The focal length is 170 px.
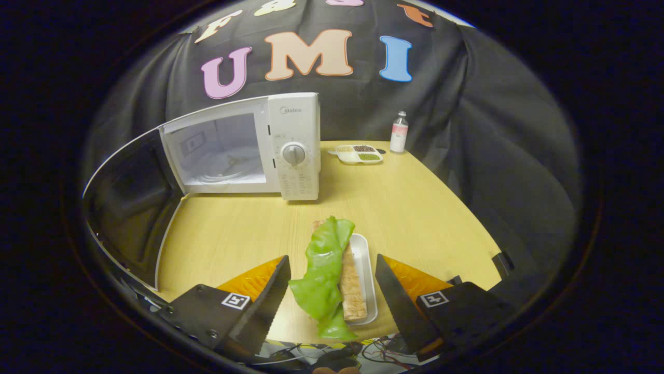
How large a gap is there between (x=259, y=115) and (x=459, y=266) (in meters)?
0.509

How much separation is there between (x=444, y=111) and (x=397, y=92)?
11.49 inches

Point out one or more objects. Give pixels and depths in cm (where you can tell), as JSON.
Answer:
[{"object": "sectioned dish", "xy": [357, 154], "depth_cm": 57.2}, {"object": "small white tray", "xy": [365, 259], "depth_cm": 23.2}, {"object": "lettuce leaf", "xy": [332, 270]}, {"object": "wooden table", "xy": [415, 208], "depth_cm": 36.6}, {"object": "white microwave", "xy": [293, 148], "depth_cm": 28.1}, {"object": "small bottle", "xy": [398, 133], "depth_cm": 56.3}]

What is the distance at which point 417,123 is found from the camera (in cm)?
67.6

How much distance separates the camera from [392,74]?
51.2cm

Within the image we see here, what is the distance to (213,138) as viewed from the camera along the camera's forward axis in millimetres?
426

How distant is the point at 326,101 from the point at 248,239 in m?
0.637

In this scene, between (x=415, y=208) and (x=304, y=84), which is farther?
(x=304, y=84)

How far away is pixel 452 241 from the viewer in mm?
270

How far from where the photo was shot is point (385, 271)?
4.62 inches

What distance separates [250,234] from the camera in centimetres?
29.3

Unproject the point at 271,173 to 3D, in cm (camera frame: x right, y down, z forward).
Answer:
(-13.6, -4.3, 35.4)

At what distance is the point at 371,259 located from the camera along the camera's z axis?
25.5cm

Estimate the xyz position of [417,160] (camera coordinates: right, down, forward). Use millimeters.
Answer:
(337, -134, 587)

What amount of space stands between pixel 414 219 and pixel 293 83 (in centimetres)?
69.9

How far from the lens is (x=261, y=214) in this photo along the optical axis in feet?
1.128

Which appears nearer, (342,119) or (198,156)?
(198,156)

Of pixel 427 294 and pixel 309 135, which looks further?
pixel 309 135
